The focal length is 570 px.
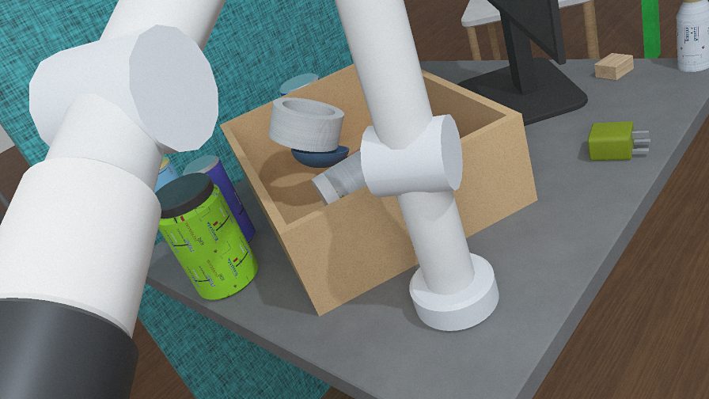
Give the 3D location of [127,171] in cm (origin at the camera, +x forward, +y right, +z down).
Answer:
(26.0, -10.2, -1.3)

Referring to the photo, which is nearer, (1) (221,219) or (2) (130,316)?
(2) (130,316)

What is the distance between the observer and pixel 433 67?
1175mm

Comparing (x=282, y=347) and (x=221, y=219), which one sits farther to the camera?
(x=221, y=219)

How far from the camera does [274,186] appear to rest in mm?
954

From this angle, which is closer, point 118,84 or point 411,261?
point 118,84

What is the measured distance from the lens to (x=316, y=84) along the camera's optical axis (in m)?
0.953

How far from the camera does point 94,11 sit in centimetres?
89.9

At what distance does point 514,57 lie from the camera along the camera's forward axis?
2.945 feet

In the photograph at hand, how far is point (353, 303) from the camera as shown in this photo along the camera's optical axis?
655 mm

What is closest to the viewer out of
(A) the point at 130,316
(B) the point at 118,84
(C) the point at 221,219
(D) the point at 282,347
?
(A) the point at 130,316

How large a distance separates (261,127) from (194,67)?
2.091 feet

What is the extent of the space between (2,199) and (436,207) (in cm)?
161.9

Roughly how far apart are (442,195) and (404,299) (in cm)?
16.8

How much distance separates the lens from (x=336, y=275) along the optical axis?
0.641 meters

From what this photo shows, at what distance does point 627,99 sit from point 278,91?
25.73 inches

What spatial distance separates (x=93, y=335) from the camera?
20.7 cm

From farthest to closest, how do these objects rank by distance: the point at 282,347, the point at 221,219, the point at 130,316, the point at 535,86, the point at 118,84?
the point at 535,86 > the point at 221,219 > the point at 282,347 > the point at 118,84 > the point at 130,316

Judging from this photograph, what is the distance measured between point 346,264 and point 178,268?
0.320m

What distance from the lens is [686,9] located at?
80.0cm

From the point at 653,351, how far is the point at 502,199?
786mm

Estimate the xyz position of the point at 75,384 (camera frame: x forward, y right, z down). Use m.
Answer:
(0.194, -0.094, 0.062)

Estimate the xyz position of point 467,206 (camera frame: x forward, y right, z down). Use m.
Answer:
(0.668, 0.131, 0.008)
